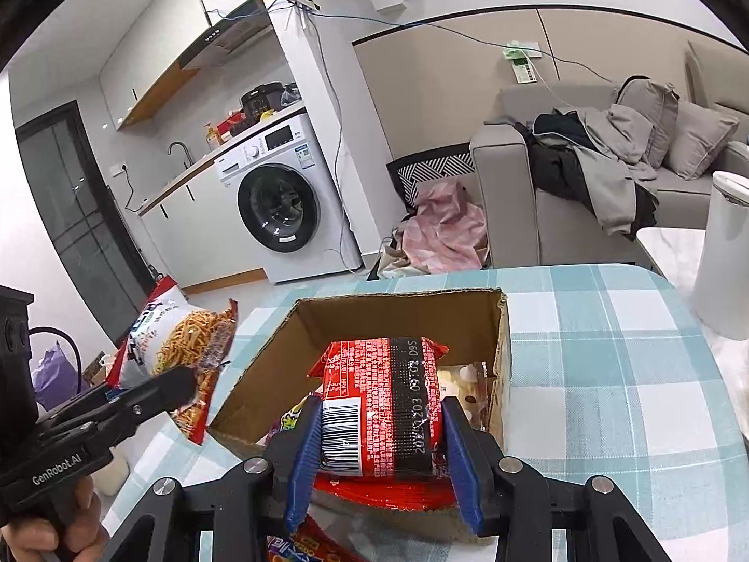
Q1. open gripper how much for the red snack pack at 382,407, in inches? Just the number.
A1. 1.7

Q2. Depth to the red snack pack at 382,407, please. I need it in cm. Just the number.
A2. 11.1

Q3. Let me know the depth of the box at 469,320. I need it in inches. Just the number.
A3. 8.7

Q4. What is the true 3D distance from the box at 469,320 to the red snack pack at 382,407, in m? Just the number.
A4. 0.132

